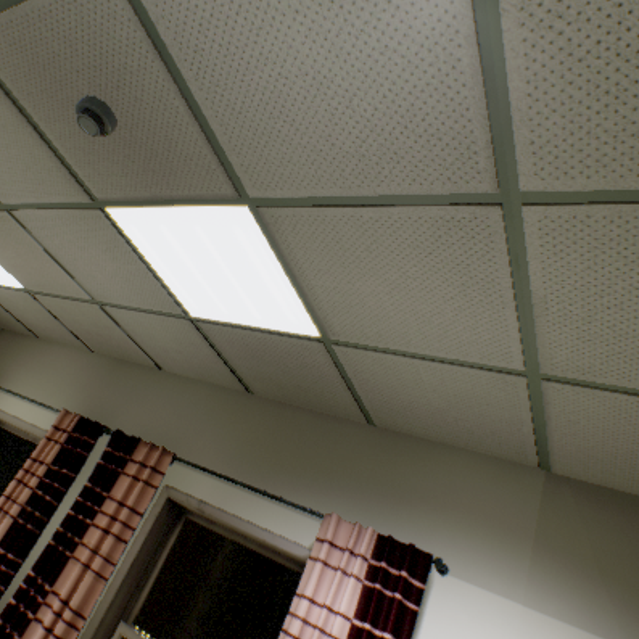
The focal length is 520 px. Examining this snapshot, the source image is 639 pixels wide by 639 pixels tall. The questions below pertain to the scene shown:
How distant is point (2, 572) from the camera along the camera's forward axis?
3.58 meters

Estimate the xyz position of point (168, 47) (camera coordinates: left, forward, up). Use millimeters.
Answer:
(504, 1587, 901)

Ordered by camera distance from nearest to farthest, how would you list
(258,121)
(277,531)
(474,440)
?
(258,121) < (474,440) < (277,531)

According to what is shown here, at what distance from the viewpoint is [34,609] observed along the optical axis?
3.31 metres

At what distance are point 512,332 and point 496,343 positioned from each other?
118mm

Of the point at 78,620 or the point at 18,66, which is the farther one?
the point at 78,620

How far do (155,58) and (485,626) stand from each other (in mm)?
2946

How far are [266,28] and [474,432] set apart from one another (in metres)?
2.38

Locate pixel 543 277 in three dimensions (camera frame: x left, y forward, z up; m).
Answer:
(-0.74, 1.86, 0.15)

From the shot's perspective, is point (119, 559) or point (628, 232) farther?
point (119, 559)

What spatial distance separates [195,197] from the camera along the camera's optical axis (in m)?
2.21

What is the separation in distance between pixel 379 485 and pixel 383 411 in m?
0.46

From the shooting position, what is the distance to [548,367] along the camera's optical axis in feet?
7.48

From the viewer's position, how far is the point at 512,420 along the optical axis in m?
2.76

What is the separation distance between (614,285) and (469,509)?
1.76 m

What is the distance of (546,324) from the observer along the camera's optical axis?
206cm

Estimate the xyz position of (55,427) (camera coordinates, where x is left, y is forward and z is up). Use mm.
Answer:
(2321, 4308, -938)

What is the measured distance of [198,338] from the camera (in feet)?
11.7

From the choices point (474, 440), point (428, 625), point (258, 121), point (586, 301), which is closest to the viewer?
point (258, 121)

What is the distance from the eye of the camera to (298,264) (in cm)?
234

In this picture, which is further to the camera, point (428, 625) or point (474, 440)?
point (474, 440)

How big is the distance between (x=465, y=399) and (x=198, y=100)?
76.6 inches

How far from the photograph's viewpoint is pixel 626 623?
2627mm
